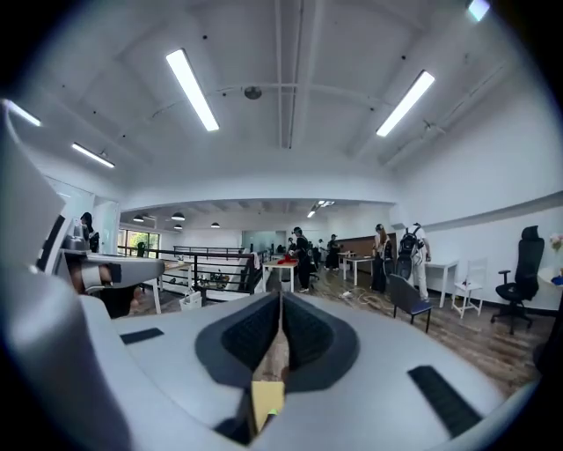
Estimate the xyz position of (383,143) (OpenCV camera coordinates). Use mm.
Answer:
(2407, -2027, 2455)

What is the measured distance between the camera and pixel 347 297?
108.04 inches

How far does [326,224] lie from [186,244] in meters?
6.710

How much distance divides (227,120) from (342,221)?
230.51 inches

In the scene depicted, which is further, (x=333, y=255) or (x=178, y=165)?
(x=333, y=255)

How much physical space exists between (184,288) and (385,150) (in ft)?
20.343

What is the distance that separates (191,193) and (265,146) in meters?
2.213

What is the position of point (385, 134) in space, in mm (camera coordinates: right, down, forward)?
(1725, -1564, 1643)

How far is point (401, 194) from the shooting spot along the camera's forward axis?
2.853 metres

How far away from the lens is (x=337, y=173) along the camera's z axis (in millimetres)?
3010

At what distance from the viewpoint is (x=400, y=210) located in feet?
9.405

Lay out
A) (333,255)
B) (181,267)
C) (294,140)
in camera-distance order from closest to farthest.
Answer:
(181,267) → (294,140) → (333,255)

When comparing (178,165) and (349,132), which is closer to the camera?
(349,132)

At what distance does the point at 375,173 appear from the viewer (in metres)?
3.029

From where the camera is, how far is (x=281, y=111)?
6.840 ft

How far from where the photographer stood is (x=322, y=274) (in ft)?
17.485

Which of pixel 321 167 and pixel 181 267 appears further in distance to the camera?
pixel 321 167

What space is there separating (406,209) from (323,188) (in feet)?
7.745

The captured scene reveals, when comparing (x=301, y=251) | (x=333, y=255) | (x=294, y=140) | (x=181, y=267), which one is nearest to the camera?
(x=181, y=267)

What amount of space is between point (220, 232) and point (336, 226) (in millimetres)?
5334

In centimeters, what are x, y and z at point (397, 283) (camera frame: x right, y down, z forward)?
(136.7, 67.6, 124.1)

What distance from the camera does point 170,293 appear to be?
97.19 inches

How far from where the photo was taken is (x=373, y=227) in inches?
173.08
